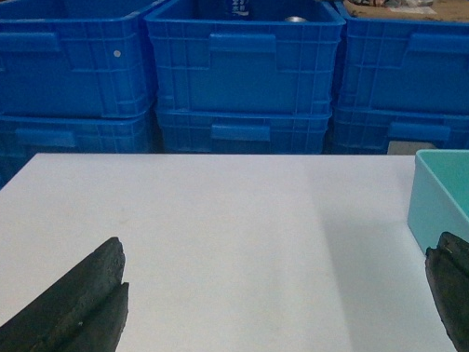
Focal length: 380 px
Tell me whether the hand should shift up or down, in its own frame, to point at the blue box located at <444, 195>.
down
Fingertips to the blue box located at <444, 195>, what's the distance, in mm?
approx 330 mm
